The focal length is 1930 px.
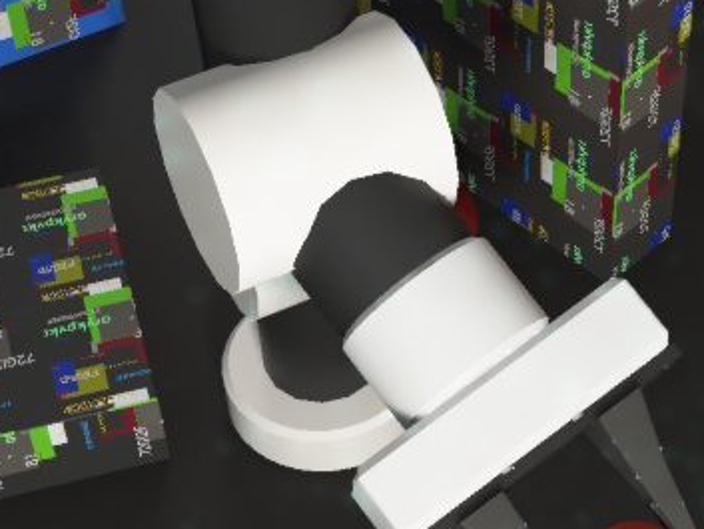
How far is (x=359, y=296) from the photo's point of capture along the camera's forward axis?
0.733m

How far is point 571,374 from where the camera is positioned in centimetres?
73.2

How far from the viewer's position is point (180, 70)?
1.299 m

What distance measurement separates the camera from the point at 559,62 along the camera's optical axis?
106.3cm

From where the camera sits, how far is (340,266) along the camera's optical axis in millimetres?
735

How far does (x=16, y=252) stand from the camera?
112.0 cm

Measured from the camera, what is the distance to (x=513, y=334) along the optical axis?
0.723 m

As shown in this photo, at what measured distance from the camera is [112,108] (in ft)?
4.191

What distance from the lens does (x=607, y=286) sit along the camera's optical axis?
745 mm

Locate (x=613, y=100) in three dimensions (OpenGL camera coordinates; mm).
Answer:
(141, 88, -1045)
